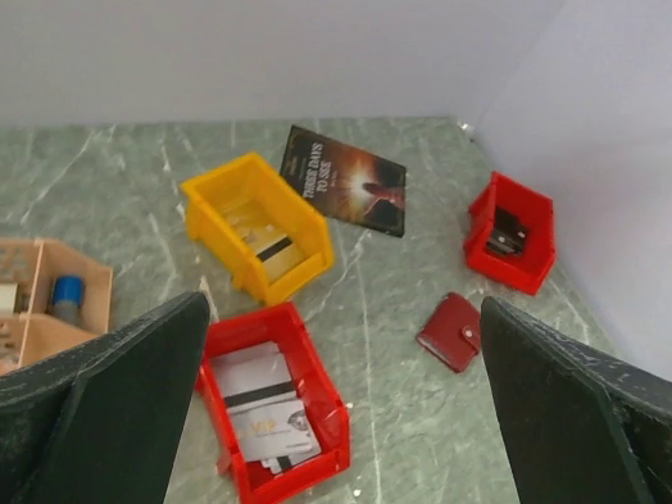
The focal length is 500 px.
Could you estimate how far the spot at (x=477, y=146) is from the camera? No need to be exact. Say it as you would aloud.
One hundred five centimetres

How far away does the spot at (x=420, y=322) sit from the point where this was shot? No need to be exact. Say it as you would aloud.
Seventy centimetres

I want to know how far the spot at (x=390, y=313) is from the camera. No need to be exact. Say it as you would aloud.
Sixty-nine centimetres

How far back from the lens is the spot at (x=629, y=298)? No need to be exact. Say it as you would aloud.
Eighty-two centimetres

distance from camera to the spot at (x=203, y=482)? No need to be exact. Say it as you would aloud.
Fifty centimetres

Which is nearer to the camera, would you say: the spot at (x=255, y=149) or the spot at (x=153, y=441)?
The spot at (x=153, y=441)

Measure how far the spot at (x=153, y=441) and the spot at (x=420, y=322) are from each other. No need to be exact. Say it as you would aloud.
Sixty-one centimetres

